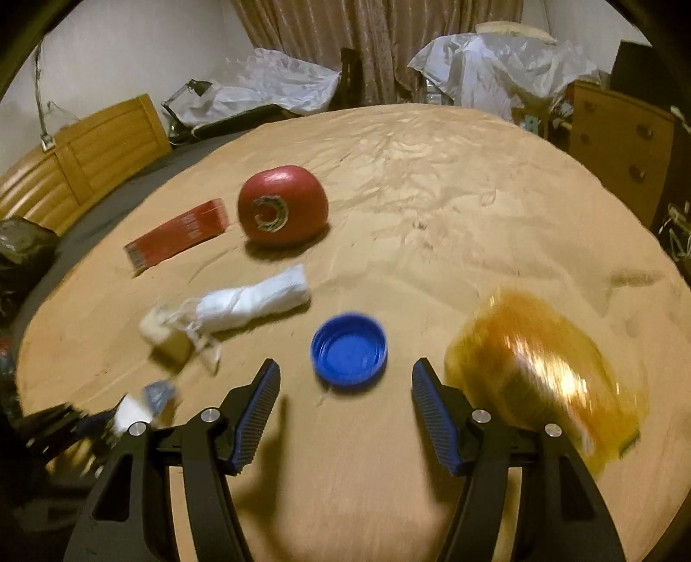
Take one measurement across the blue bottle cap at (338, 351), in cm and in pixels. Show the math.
True size ~ 3.9 cm
Endpoints: (310, 351), (387, 351)
Size in the image = 387 - 310 = 77 px
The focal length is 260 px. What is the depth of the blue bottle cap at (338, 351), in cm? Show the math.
Distance = focal length * true size / size in the image = 260 * 3.9 / 77 = 13.2 cm
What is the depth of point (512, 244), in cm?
18.8
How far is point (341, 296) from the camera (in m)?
0.175
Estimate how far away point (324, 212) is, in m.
0.208
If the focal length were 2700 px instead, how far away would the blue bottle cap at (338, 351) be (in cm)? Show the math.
Distance = focal length * true size / size in the image = 2700 * 3.9 / 77 = 136.8 cm
